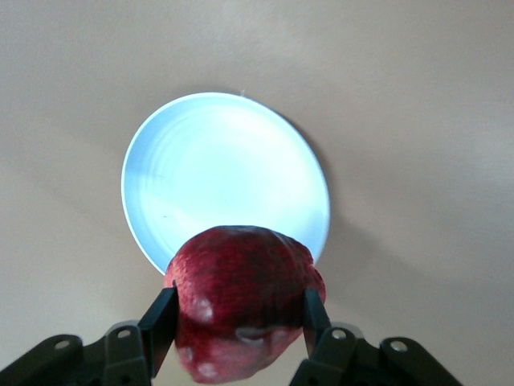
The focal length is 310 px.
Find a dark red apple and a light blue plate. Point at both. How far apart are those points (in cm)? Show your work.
Dark red apple: pixel (242, 277), depth ≈ 14.2 cm
Light blue plate: pixel (213, 160), depth ≈ 28.6 cm
Gap in the image plane ≈ 7.8 cm
Depth gap = 28.6 - 14.2 = 14.4 cm
Total distance = sqrt(gap in the image plane^2 + depth gap^2) = sqrt(7.8^2 + 14.4^2) = 16.4 cm
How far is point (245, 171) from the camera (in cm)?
28.1
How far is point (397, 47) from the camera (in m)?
0.228
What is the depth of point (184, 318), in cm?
13.9
